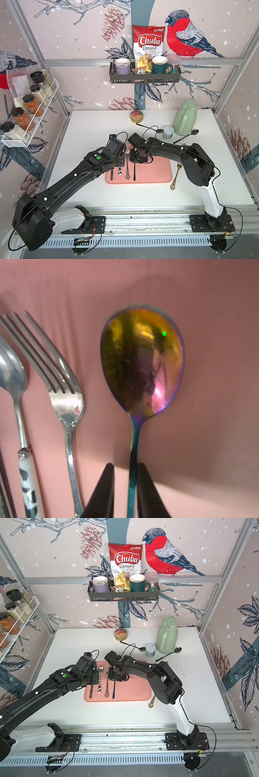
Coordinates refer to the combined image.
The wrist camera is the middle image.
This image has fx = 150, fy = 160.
What's the camera's distance to the surface at x=8, y=311? Tell me briefly.
Answer:
Estimated at 9.6 cm.
how far is it the iridescent spoon at x=142, y=359 to the tray at x=243, y=371
Tell me briefly.
Answer:
It comes to 4.7 cm.
Say the depth of the iridescent spoon at x=142, y=359. Tell me briefly.
Answer:
The iridescent spoon at x=142, y=359 sits about 7.1 cm away.
For the log: distance between the surface at x=177, y=272 and the surface at x=35, y=299? Tell me briefly.
Answer:
I get 8.2 cm.
How far does the tray at x=243, y=371 lie from the point of view of this shot? Tell me briefly.
Answer:
Looks like 6.9 cm.
Tell me the distance from the viewpoint to the surface at x=170, y=305. Tell me briefly.
Answer:
Approximately 7.0 cm.
